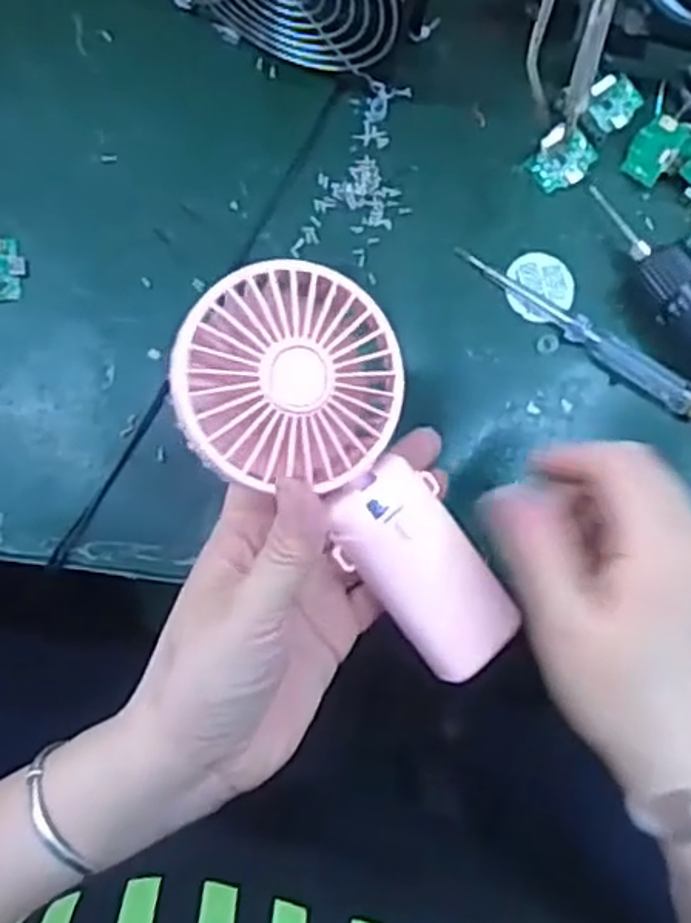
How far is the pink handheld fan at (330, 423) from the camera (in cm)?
37.3
